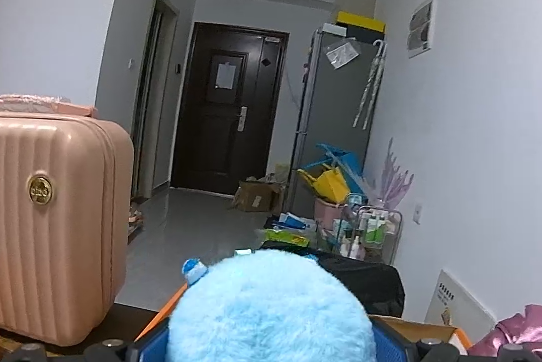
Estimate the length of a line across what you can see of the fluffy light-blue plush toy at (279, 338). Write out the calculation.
Real size ≈ 7.0 cm
Edge pixels: (168, 337), (375, 340)
Apparent size = √((375 - 168)² + (340 - 337)²) = 207 px
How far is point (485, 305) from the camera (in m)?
1.045
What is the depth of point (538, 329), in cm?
17.6
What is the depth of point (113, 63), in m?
2.386
